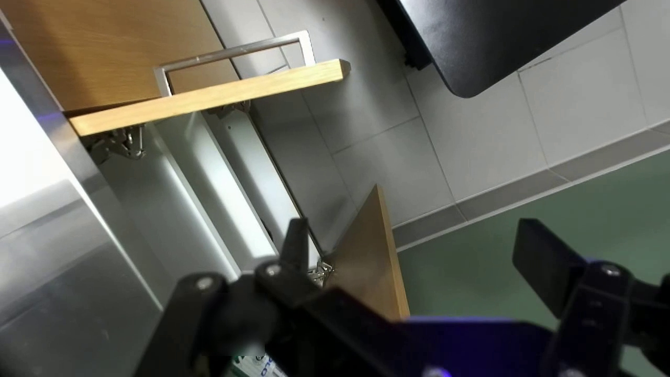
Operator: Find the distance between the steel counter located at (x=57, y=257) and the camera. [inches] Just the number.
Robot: 14.7
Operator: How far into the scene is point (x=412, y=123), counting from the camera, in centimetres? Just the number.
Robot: 118.4
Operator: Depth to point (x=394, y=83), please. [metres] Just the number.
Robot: 1.150
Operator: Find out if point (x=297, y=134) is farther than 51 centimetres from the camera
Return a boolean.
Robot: True
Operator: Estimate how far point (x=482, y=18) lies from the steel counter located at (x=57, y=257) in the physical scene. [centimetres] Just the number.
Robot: 47.7
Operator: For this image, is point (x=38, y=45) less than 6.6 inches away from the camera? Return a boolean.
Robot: False
